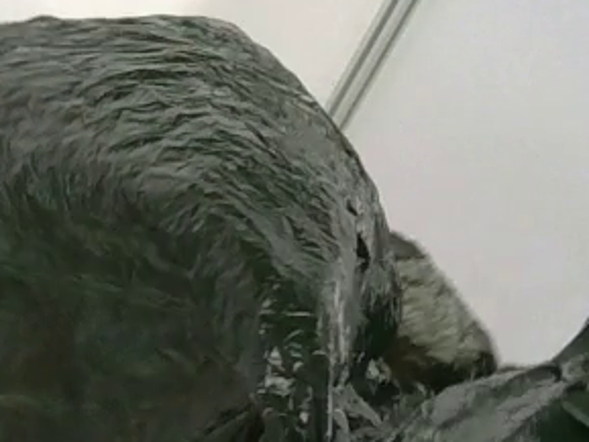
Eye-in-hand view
How far off is the point at (508, 249) from the point at (9, 5), in millimeters? Reply in plain English.

They're about 580 mm apart.

distance from camera to the point at (569, 68), in millimeters? Reply in plain English.

The depth is 972 mm.

Depth reading at the point at (386, 58), in millimeters? Reply in plain English.

Looks like 1133 mm.

Give an estimate of the distance between the point at (386, 58) and the point at (504, 45). Answer in millimeters. Reply in plain English.

Close to 165 mm.

Depth estimate for the point at (9, 5), please. Answer in millimeters. Reply in plain English.

Roughly 809 mm.

